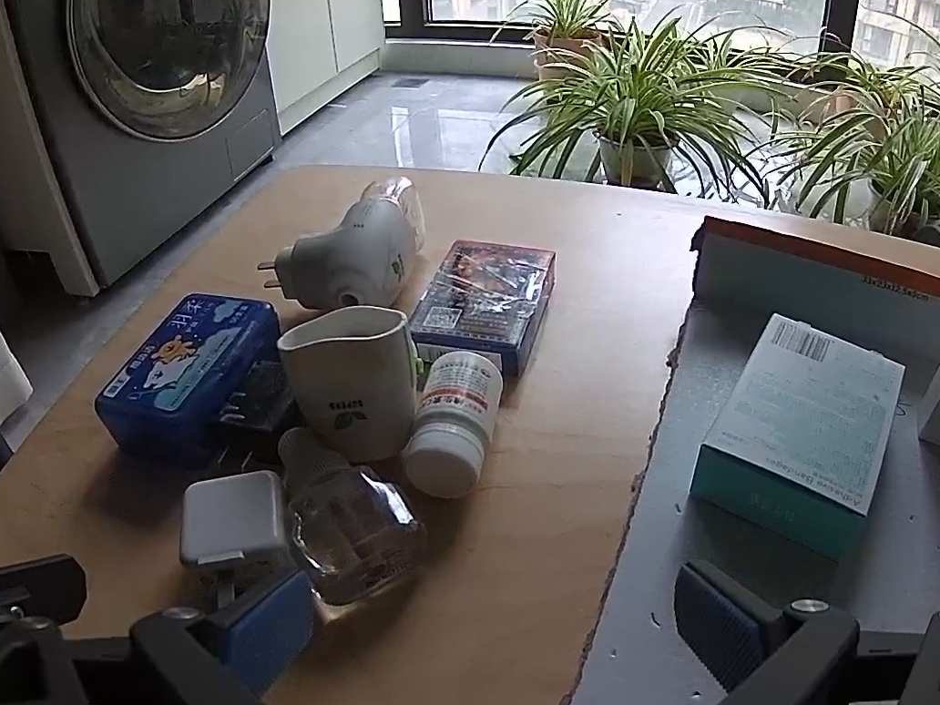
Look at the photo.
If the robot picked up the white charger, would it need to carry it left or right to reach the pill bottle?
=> Right.
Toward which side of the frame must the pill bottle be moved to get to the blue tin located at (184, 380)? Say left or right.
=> Left.
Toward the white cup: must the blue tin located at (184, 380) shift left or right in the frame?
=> Right.
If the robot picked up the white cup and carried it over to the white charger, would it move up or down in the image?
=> Down.
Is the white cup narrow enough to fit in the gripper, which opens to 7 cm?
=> Yes.
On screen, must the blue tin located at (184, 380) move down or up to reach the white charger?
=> Down.
